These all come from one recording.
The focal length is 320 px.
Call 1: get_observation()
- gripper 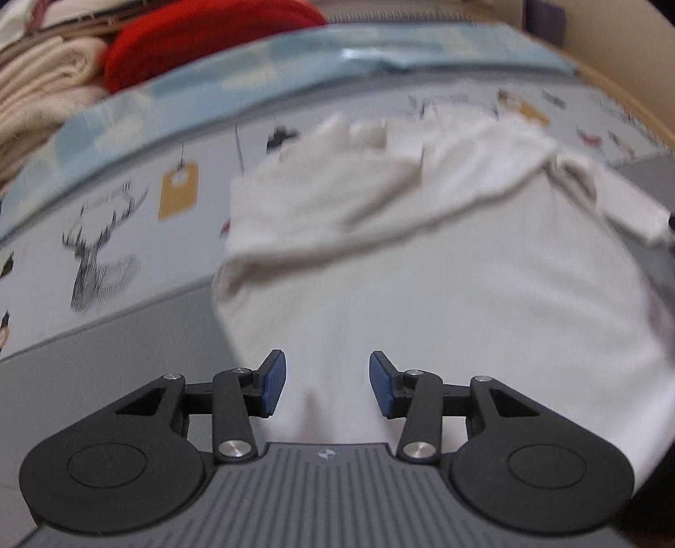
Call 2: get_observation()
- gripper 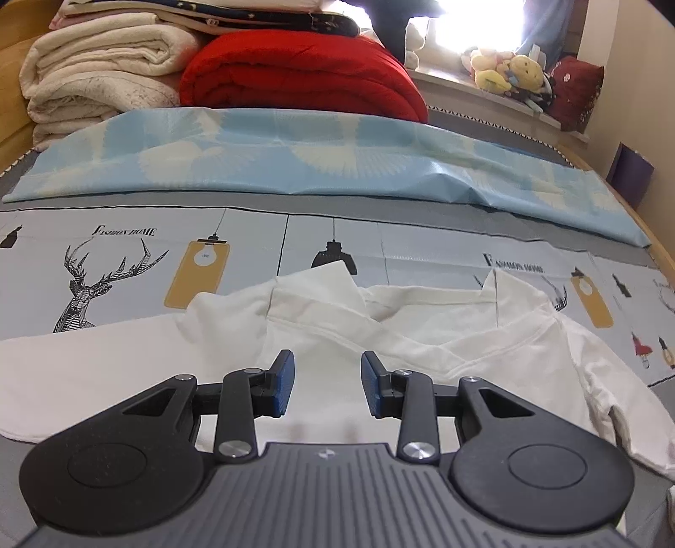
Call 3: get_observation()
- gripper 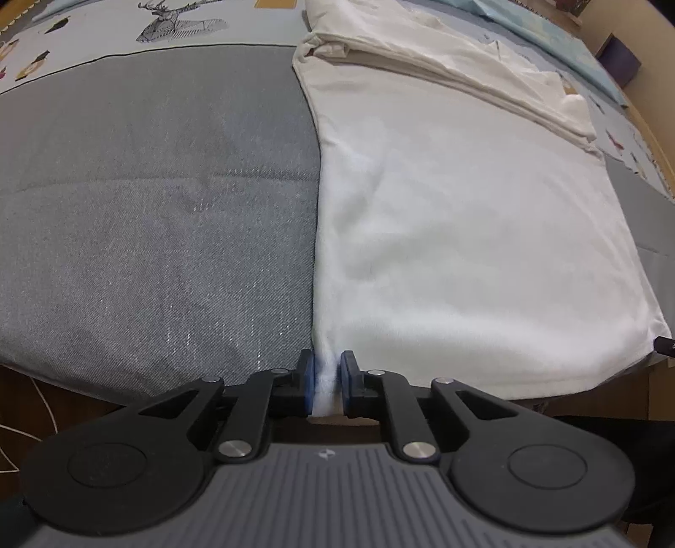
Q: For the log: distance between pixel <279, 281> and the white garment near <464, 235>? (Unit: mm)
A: 141 millimetres
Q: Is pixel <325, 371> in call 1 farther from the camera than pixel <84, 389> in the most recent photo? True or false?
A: true
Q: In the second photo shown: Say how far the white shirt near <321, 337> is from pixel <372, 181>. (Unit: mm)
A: 327 millimetres
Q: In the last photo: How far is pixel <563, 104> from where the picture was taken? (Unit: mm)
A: 344 millimetres
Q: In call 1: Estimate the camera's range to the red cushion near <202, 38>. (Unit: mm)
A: 517 millimetres
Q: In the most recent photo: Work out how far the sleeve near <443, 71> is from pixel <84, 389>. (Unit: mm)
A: 440 millimetres
